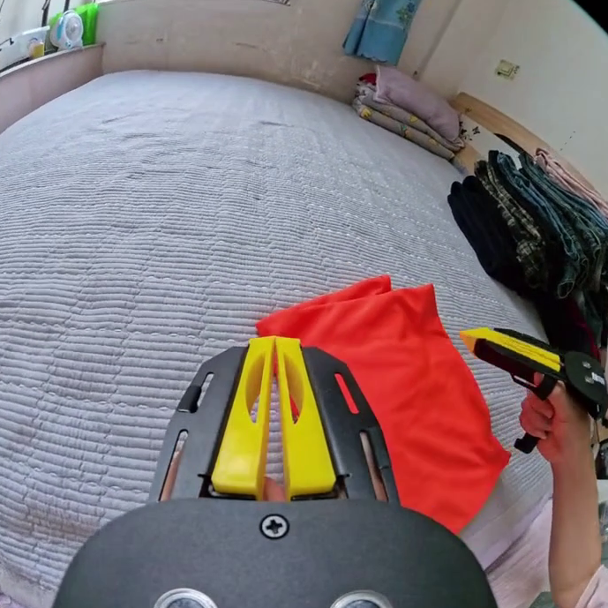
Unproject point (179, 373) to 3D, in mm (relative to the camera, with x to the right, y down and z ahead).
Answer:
(-106, 58, 188)

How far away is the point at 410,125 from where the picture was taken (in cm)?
119.4

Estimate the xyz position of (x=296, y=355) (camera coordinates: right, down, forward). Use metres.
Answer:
(-0.003, 0.023, 0.110)

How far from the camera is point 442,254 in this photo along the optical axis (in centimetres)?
50.9

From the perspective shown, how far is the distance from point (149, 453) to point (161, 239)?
9.37 inches

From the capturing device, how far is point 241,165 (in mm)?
432

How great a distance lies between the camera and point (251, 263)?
293mm

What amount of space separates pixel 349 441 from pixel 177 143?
0.600 metres

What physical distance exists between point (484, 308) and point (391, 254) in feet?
0.835

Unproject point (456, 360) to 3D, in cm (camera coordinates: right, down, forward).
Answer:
(19.7, 6.7, 28.0)

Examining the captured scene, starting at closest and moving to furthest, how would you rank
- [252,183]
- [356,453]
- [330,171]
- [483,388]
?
[356,453] < [483,388] < [252,183] < [330,171]

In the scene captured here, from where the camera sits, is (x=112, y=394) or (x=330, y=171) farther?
(x=330, y=171)

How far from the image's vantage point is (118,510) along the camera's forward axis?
0.345ft

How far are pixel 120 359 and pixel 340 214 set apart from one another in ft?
1.305

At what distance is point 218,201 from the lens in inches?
13.56

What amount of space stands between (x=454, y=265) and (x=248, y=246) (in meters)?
0.451

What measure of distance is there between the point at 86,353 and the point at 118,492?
0.123 metres

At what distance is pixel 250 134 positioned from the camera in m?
0.550

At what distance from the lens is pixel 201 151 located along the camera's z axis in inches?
16.89

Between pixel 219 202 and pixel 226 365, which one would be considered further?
pixel 219 202

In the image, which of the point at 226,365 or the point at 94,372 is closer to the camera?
the point at 226,365

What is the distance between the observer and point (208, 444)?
63mm

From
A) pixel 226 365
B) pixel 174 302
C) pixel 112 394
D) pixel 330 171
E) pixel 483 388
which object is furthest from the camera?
pixel 330 171
